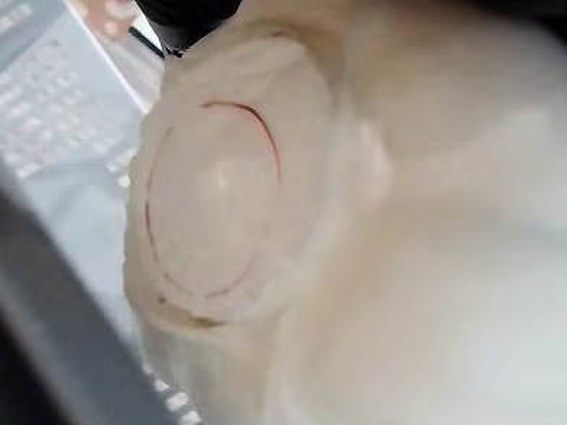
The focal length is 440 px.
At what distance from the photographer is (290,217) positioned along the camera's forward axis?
0.07 metres

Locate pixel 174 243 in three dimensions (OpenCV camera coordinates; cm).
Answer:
(-1.8, 0.5, 7.5)

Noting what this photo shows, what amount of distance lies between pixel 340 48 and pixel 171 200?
3.6 cm

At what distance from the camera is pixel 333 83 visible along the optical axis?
66mm

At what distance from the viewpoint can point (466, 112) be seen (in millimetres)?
59

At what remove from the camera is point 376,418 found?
2.39 inches

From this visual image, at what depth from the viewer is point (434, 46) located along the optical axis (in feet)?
0.20

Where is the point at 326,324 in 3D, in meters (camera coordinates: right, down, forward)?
(0.006, 0.017, 0.063)

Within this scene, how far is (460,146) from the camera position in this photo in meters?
0.06

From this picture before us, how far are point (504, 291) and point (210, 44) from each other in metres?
0.06

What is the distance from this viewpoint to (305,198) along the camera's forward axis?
2.60 inches

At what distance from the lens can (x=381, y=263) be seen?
6.1 centimetres

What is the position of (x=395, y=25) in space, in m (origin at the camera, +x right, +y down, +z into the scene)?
(0.016, -0.026, 0.064)

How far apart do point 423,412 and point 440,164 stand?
0.118ft

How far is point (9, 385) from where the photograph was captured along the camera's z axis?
0.245ft

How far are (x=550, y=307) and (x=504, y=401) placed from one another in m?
0.02

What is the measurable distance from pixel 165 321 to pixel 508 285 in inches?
2.13
